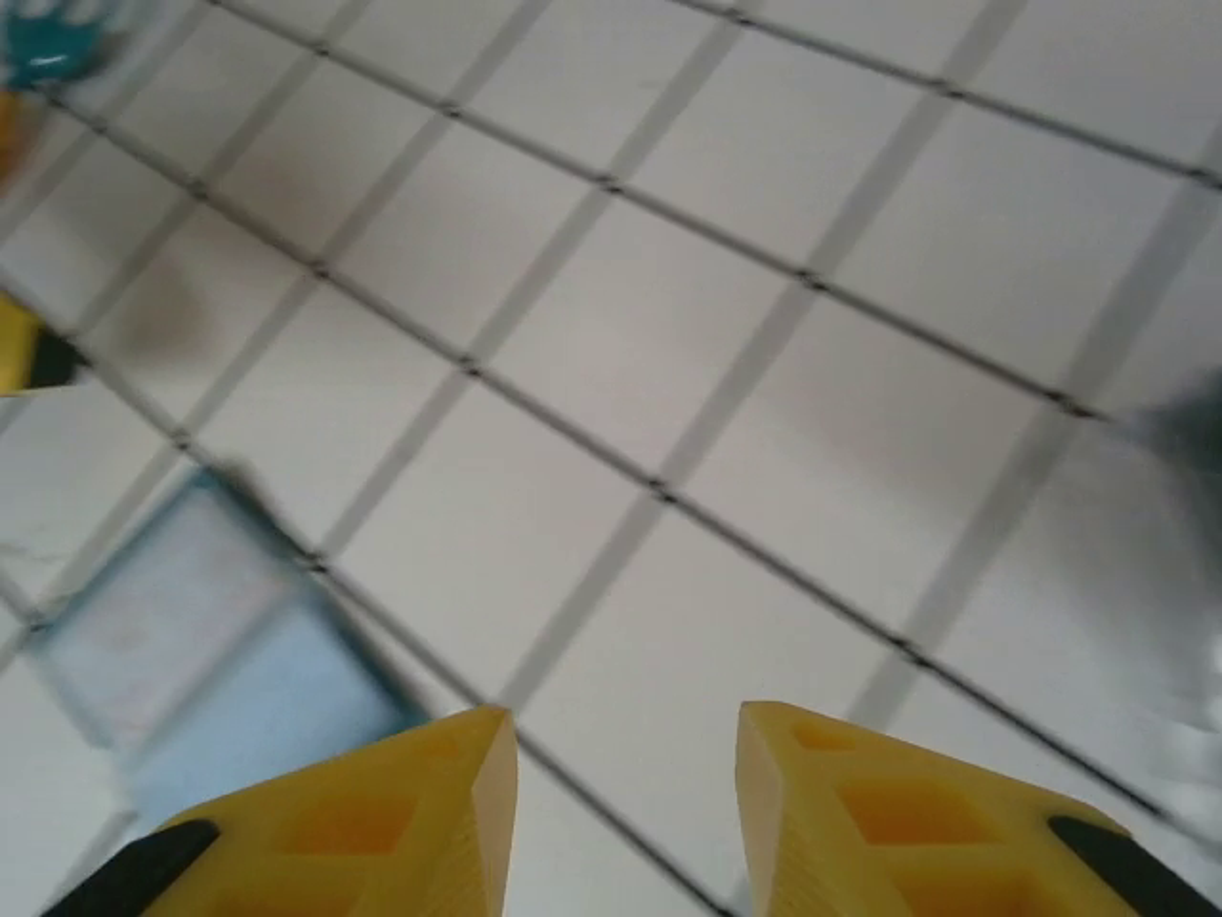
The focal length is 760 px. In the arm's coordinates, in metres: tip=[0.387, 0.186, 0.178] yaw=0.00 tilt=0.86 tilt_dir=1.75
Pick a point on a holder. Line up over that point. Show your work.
Holder: at (189, 658)
Going straight down, the gripper lands at: (732, 755)
Gap right in the picture ≈ -0.204 m
Gap up in the picture ≈ 0.039 m
Picture right, in the arm's axes = (cos(yaw), sin(yaw)) = (cos(0.00), sin(0.00)) = (1.000, 0.000)
Picture up, in the arm's axes = (-sin(yaw), cos(yaw)) = (0.000, 1.000)
Move = gap right × picture right + gap up × picture up = -0.204 × (1.000, 0.000) + 0.039 × (0.000, 1.000) = (-0.204, 0.039) m
Goal = tip + move = (0.387, 0.186) + (-0.204, 0.039) = (0.183, 0.225) m
Length of the move = √((-0.204)² + 0.039²) = 0.208 m
Lined up before moving (within 0.02 m)? 0.208 ≥ 0.02, so no
